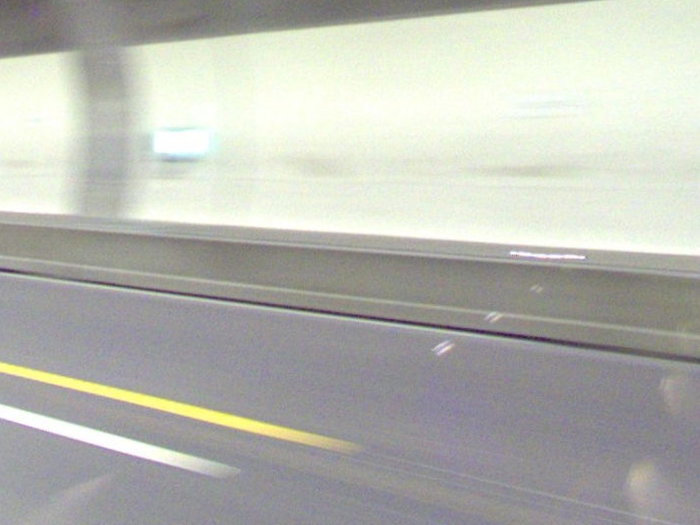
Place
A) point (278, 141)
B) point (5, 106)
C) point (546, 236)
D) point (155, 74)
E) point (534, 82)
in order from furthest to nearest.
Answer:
point (5, 106)
point (155, 74)
point (278, 141)
point (534, 82)
point (546, 236)

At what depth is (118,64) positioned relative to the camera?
16949 mm

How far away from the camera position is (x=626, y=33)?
1235 centimetres

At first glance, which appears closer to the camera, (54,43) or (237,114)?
(237,114)

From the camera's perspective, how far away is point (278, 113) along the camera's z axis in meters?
15.2

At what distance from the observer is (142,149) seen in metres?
16.7

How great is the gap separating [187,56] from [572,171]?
6.65 m

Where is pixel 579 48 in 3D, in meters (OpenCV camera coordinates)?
(2.80, -2.59, 12.69)

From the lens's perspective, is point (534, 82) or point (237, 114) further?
point (237, 114)

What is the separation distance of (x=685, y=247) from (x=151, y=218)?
481 centimetres

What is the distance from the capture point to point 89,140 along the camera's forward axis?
57.2 feet

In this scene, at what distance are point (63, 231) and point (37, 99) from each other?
8.94 m

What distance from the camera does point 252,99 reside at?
15.5 metres

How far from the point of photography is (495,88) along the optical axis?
13328 millimetres

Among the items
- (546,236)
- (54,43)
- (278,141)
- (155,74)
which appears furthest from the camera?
(54,43)

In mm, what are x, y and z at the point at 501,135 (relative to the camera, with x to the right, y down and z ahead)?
(1933, -1616, 13306)

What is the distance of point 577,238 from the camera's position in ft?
23.9

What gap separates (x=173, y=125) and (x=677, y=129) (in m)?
7.93

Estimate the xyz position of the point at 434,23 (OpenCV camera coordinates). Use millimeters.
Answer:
(1137, -3156, 13587)

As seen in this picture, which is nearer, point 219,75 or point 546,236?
point 546,236

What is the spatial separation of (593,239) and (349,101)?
7.71 metres

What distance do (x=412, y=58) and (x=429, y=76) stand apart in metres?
0.35

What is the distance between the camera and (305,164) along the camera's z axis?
14.9 metres
